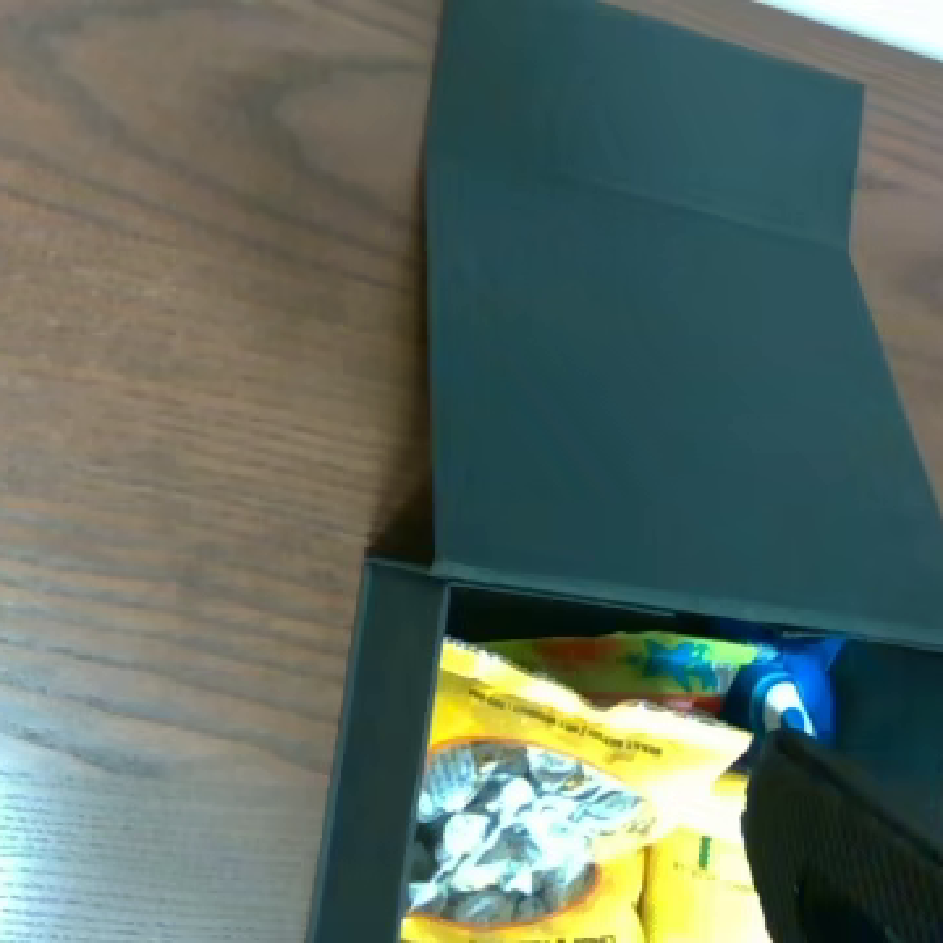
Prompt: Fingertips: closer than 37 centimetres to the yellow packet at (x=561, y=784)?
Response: Yes.

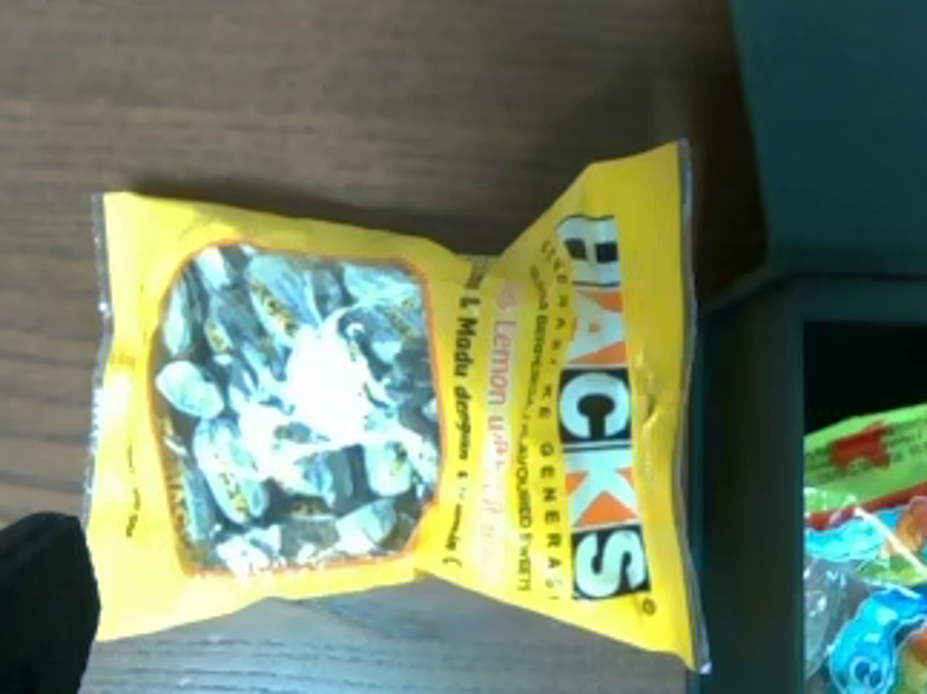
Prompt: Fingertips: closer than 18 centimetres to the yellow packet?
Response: Yes.

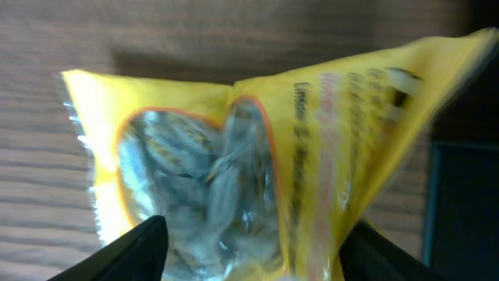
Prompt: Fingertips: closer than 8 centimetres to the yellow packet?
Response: Yes.

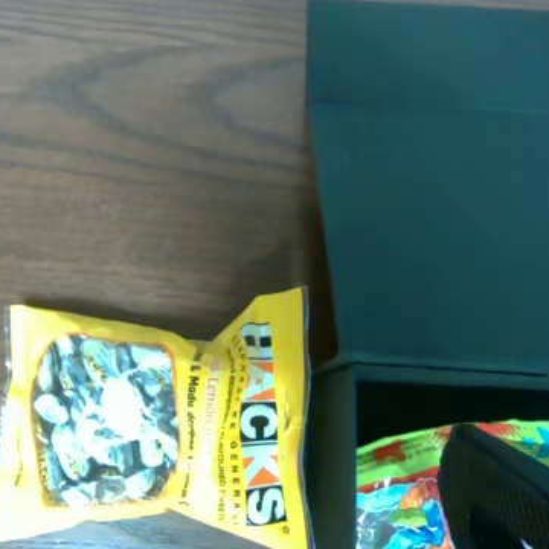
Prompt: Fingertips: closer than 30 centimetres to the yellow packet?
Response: Yes.

